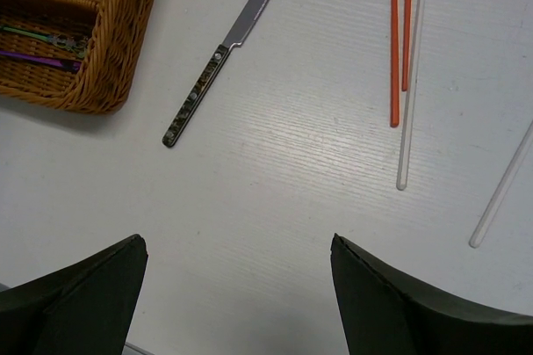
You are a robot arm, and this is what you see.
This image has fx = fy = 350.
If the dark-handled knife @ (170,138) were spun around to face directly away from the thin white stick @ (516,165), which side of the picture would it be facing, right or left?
left
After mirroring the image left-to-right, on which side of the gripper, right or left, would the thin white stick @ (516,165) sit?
left
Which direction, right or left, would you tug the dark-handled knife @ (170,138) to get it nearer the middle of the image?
right
